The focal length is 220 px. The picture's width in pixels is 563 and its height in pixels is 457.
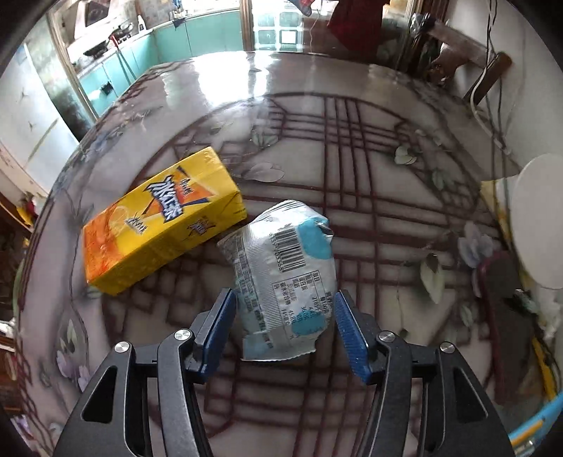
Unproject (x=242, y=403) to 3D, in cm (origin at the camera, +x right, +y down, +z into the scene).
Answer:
(-2.6, 11.1, 11.2)

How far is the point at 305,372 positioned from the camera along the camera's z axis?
121mm

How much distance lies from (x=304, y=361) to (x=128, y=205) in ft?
0.54

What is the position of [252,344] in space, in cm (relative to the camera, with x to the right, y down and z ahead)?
(-1.8, 6.5, 12.0)

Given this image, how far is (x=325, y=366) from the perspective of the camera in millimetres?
123

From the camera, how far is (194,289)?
144mm

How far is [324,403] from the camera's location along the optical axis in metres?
0.11

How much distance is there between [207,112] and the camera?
23.3cm

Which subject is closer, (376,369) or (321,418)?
(376,369)

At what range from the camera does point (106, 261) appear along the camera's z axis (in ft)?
0.37

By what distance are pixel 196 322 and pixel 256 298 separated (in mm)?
44

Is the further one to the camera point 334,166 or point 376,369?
point 334,166

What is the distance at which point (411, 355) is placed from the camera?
6.0 cm

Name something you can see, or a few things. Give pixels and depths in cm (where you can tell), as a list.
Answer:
- white plate (538, 218)
- yellow drink carton (162, 218): 12.6 cm

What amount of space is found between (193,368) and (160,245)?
0.302 ft

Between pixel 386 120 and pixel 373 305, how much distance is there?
0.23m

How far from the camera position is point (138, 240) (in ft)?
0.39
